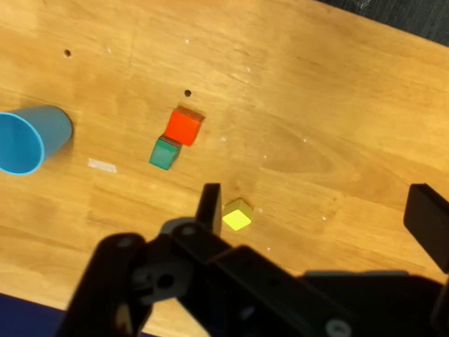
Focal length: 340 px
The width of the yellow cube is 4.1 centimetres.
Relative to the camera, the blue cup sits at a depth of 47.1 centimetres.
